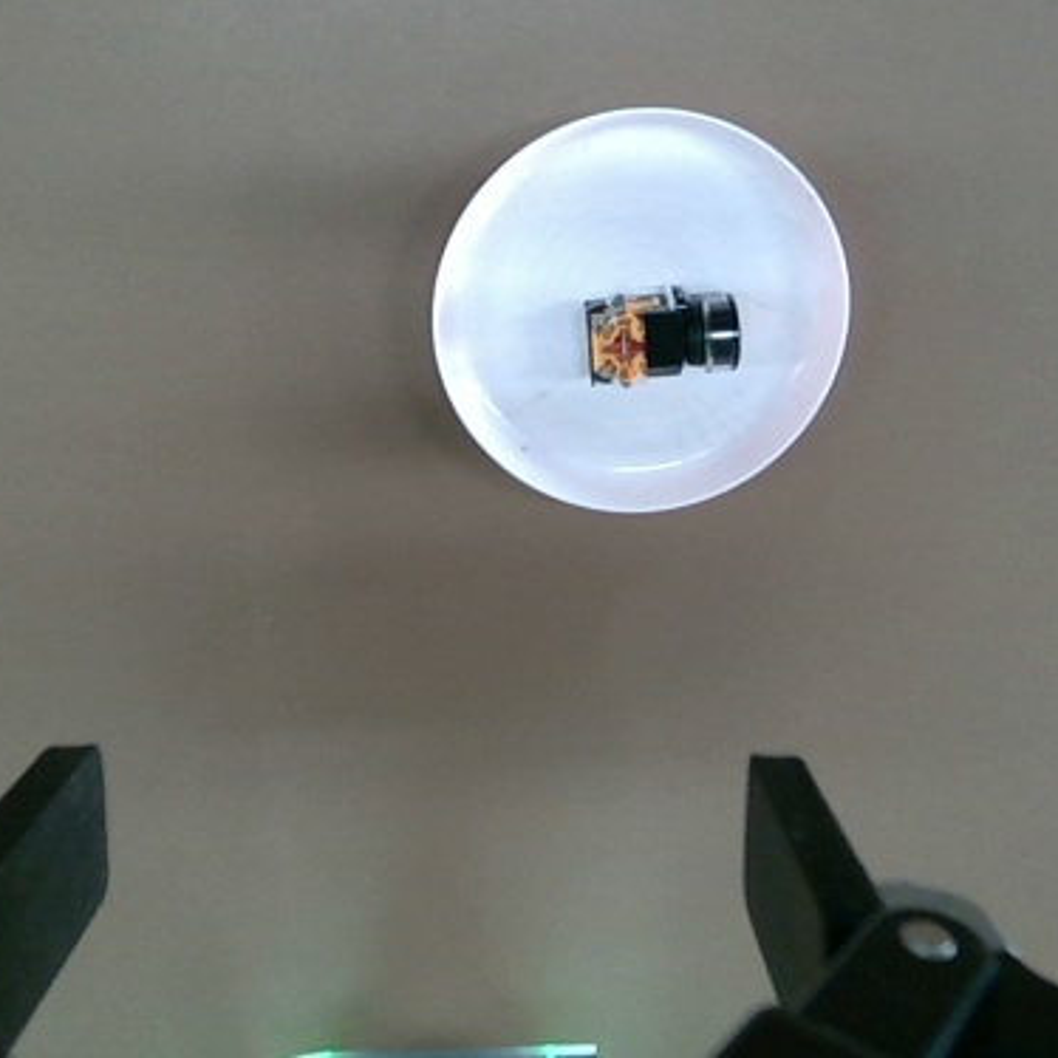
Edge to edge, how wide is the white plate @ (623,202)?
a: 10.2 centimetres
b: 59.6 centimetres
c: 33.1 centimetres
d: 18.3 centimetres

d

